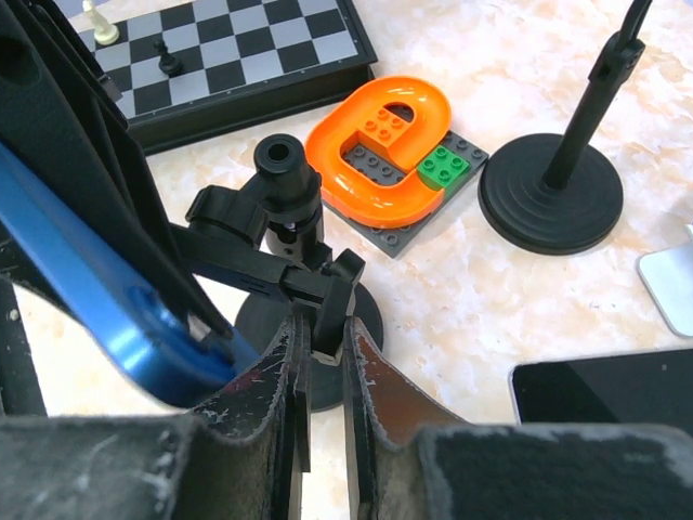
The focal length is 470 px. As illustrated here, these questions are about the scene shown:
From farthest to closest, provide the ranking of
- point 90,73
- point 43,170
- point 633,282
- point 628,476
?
point 633,282, point 90,73, point 43,170, point 628,476

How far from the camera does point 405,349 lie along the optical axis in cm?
35.0

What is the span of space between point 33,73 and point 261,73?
369 millimetres

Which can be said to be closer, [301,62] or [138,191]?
[138,191]

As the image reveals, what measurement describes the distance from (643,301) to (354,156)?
25.7 cm

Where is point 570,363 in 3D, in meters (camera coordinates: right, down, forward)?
(0.157, 0.073, 0.328)

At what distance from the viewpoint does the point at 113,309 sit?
0.07 m

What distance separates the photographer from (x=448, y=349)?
1.139 ft

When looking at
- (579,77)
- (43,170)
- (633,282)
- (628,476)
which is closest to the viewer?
(628,476)

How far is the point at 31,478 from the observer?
31mm

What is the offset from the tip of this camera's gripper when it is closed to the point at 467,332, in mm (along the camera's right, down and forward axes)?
(96, 32, 202)

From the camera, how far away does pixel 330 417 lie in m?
0.33

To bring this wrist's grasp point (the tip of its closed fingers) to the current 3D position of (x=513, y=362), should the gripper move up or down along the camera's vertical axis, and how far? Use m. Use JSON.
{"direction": "down", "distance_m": 0.053}

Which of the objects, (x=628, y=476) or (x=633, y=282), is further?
(x=633, y=282)

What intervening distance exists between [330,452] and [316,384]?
0.05 meters

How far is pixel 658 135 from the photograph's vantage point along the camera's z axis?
413 millimetres

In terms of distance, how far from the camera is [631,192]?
39.1 centimetres

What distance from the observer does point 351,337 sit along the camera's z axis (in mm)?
122

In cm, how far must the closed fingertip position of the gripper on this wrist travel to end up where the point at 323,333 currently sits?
1.3

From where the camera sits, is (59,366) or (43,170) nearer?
(43,170)

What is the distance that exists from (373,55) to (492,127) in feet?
0.42

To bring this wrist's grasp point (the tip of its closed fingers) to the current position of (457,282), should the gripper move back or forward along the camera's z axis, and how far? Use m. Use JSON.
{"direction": "forward", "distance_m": 0.221}

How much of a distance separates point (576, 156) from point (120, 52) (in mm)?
437

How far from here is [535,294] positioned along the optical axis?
359 millimetres

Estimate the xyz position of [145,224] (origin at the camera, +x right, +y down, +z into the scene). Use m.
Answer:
(-0.059, -0.010, 0.137)

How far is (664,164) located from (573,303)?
0.16m

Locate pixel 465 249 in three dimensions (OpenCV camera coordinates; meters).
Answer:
(0.096, -0.008, 0.381)
